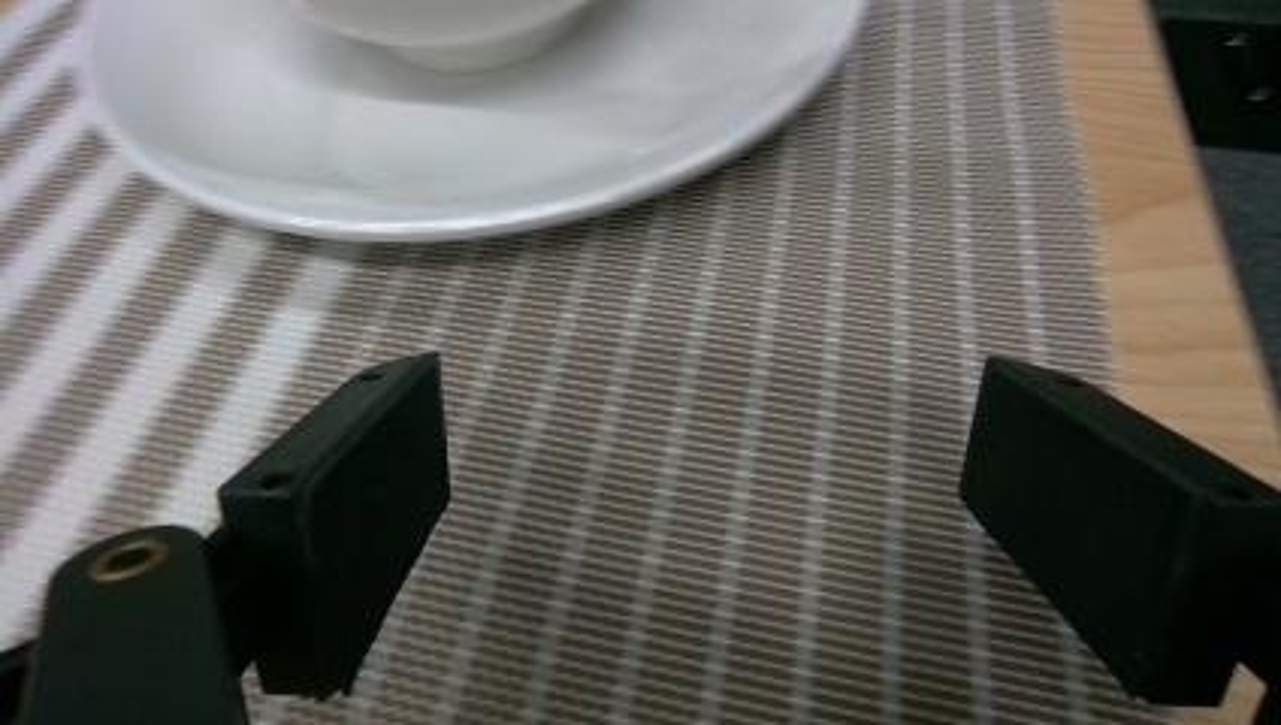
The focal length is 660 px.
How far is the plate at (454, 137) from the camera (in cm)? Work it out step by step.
Physical span ≈ 14.7 cm
Opposite edges: (98, 120), (777, 120)
Span in the image = 777 − 98 = 679 px
Distance from the camera = focal length × physical span ÷ span in the image = 660 × 14.7 ÷ 679 = 14.3 cm
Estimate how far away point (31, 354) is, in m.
0.134
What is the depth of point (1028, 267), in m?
0.139
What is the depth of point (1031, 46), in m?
0.178
